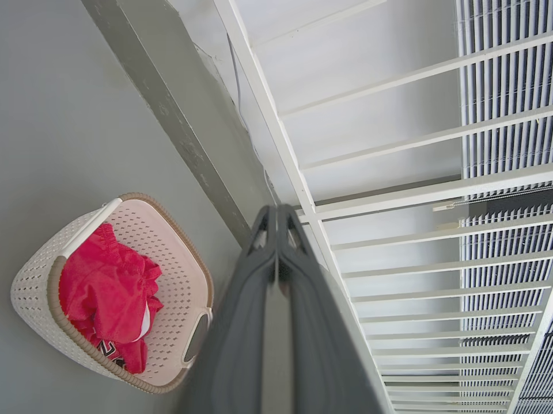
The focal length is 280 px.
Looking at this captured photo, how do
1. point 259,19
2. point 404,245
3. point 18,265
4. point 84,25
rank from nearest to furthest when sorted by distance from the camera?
point 18,265 < point 84,25 < point 259,19 < point 404,245

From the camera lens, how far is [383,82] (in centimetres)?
71.1

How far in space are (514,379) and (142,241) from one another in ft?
6.625

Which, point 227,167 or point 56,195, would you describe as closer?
point 56,195

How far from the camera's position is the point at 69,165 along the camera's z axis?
0.477 meters

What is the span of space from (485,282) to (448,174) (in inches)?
20.80

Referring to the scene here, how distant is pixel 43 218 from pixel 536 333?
181.6 cm

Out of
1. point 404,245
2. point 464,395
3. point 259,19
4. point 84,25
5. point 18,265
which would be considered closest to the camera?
point 18,265

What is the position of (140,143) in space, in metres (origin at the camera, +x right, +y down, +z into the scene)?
(-0.319, -0.149, 0.642)

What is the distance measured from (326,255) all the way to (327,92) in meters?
0.621

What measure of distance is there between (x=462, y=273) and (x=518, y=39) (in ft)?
2.975

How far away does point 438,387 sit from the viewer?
5.640 feet

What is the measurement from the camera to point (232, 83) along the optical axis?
3.112 ft

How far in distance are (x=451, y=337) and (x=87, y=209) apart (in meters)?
1.690

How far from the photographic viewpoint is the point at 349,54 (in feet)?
2.947

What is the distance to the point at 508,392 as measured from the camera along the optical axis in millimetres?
1595

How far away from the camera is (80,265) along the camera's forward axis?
39.3 centimetres

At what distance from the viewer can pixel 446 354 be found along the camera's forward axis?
149.4 cm

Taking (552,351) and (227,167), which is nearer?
(227,167)

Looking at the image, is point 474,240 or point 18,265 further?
point 474,240

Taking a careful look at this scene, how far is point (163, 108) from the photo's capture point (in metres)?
0.686

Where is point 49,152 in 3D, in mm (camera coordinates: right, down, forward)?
(-382, -91, 448)

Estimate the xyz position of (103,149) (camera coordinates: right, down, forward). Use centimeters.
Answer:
(-34.8, -11.6, 54.8)
